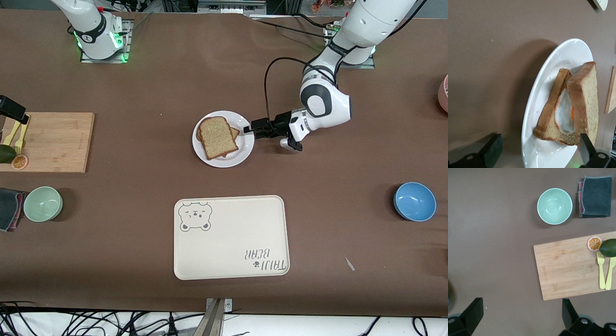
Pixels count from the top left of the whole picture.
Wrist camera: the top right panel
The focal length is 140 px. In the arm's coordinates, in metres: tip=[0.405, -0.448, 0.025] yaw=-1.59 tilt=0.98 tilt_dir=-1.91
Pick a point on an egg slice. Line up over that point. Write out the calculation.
Egg slice: pixel (563, 111)
Going straight down, the gripper lands at: (523, 127)
Offset right in the image ≈ 0.056 m
Offset up in the image ≈ 0.007 m
Image right, in the arm's axes = (cos(yaw), sin(yaw)) = (cos(-1.59), sin(-1.59)) = (-0.019, -1.000)
Image up, in the arm's axes = (-sin(yaw), cos(yaw)) = (1.000, -0.019)
Move = offset right × image right + offset up × image up = 0.056 × (-0.019, -1.000) + 0.007 × (1.000, -0.019) = (0.006, -0.056) m
Target = tip + move = (0.405, -0.448) + (0.006, -0.056) = (0.411, -0.504) m
Distance to move = √(0.006² + (-0.056)²) = 0.056 m
Lined up to begin with (within 0.02 m)? 0.056 ≥ 0.02, so no
